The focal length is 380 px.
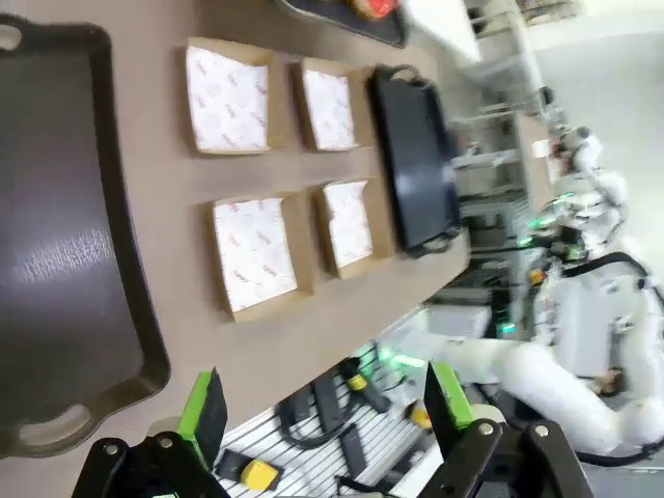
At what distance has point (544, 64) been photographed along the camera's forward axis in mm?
3083

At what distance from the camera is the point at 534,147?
196.2 cm

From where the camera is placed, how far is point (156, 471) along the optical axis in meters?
0.09

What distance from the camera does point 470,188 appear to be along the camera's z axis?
3396 millimetres

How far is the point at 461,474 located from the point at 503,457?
1.7cm

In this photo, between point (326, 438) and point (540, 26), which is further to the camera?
point (540, 26)

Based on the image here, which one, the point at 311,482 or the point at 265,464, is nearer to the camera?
the point at 265,464

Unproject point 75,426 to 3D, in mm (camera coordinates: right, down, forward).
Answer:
(-247, 167, 276)

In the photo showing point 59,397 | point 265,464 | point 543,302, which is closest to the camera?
point 59,397

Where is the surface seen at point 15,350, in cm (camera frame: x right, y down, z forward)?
(-29.1, 8.9, 24.9)

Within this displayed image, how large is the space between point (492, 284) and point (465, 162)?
31.00 inches

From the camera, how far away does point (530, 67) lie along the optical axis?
288.4 centimetres

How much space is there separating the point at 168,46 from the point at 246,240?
0.863 ft

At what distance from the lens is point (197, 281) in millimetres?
408

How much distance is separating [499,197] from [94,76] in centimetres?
256.5

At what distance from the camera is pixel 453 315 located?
2.13 m

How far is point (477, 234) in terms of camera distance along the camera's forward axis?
7.866 ft

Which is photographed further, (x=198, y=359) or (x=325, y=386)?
(x=325, y=386)

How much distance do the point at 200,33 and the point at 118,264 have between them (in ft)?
1.00

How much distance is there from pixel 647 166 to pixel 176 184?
180.95 inches

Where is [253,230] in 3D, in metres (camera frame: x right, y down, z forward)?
(-0.098, -0.029, 0.467)

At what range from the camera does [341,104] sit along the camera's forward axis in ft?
1.97

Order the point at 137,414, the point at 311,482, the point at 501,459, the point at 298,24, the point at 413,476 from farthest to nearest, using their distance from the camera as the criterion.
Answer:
the point at 413,476 → the point at 311,482 → the point at 298,24 → the point at 137,414 → the point at 501,459
